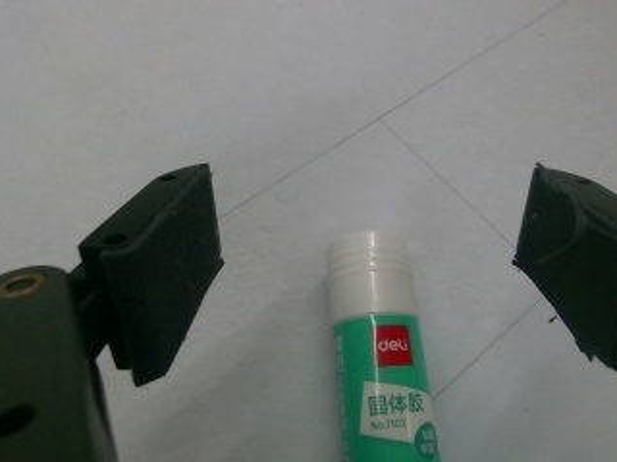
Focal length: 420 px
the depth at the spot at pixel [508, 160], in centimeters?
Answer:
15.7
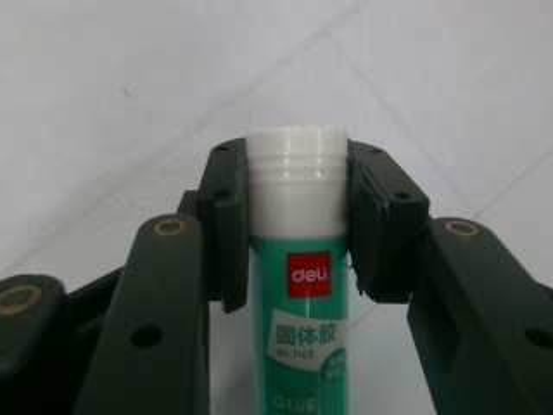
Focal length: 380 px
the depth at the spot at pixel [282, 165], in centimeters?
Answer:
9.1
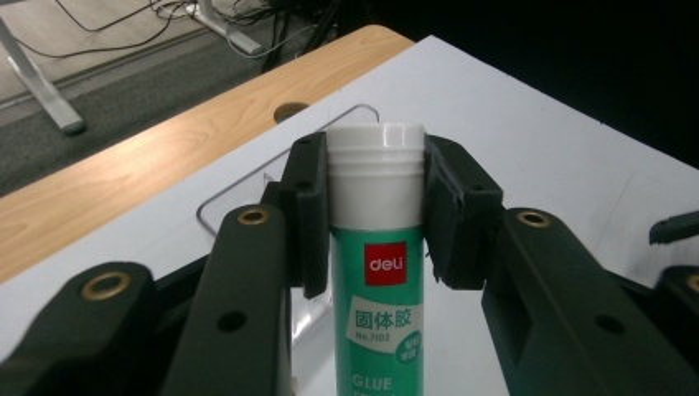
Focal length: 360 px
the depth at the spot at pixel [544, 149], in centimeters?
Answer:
38.7
